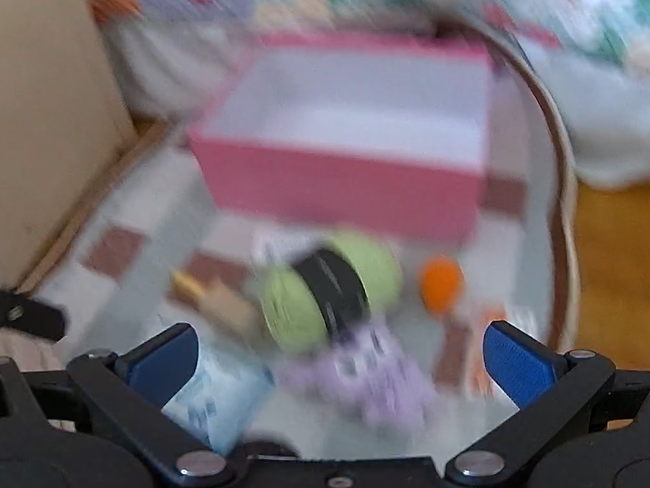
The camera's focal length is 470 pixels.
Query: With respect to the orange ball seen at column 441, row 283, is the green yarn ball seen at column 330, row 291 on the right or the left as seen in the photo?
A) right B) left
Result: B)
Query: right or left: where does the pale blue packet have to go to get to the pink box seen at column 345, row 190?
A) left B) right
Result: B)
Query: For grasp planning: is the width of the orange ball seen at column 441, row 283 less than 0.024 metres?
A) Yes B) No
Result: B)
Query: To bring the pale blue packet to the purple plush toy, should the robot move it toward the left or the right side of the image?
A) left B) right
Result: B)
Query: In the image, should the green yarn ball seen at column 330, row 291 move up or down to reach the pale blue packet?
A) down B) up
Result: A)
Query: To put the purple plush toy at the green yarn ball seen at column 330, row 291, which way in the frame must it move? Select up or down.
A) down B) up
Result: B)
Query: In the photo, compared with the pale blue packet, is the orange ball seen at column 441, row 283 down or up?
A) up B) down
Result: A)
